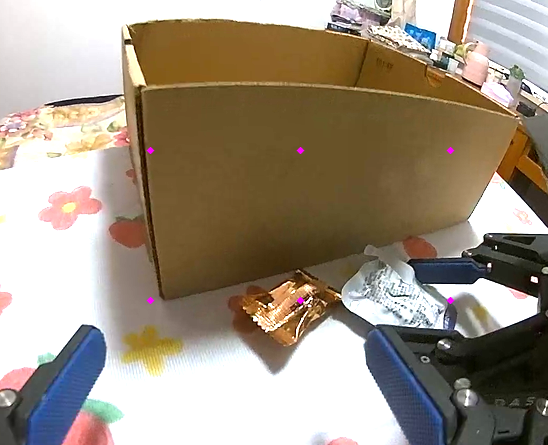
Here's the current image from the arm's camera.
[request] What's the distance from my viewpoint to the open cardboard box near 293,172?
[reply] 14.6cm.
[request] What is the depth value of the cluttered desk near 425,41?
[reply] 158.0cm.
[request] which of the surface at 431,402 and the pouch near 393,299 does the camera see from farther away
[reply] The pouch near 393,299.
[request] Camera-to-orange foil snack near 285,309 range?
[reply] 16.2cm.
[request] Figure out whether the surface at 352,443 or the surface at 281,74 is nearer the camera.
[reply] The surface at 352,443.
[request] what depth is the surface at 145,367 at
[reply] 14.1cm.
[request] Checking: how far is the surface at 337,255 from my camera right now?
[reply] 21.9cm.
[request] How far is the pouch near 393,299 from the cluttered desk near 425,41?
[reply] 200.6cm.
